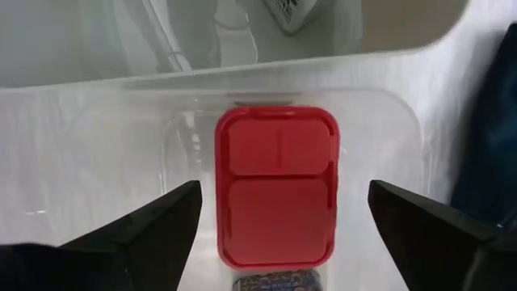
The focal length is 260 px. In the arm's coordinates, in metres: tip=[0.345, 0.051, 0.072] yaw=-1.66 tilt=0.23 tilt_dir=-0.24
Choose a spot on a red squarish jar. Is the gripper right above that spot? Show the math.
Red squarish jar: pixel (277, 186)
Going straight down, the gripper lands at: (288, 190)
Gap right in the image ~ -0.006 m
Gap up in the image ~ 0.006 m
Image right, in the arm's axes = (cos(yaw), sin(yaw)) = (cos(-1.66), sin(-1.66)) = (-0.089, -0.996)
Image up, in the arm's axes = (-sin(yaw), cos(yaw)) = (0.996, -0.089)
Move = gap right * image right + gap up * image up = -0.006 * (-0.089, -0.996) + 0.006 * (0.996, -0.089) = (0.007, 0.005) m
New position = tip + move = (0.345, 0.051) + (0.007, 0.005) = (0.352, 0.056) m
Length of the move = sqrt(0.007**2 + 0.005**2) = 0.009 m
Lined up (within 0.02 m)? 0.009 < 0.02, so yes
